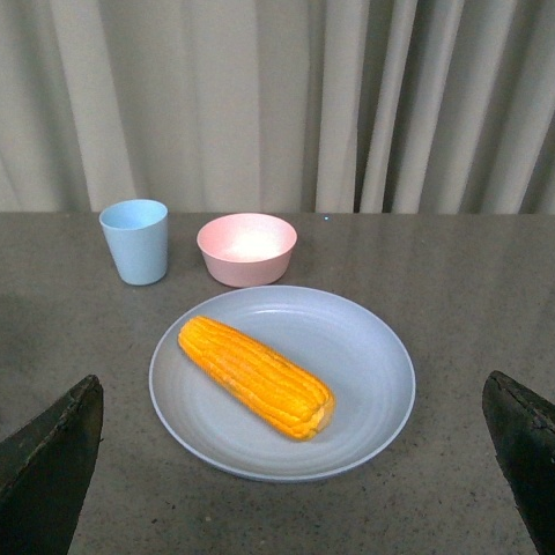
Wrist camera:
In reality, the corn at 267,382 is 4.8 cm wide.
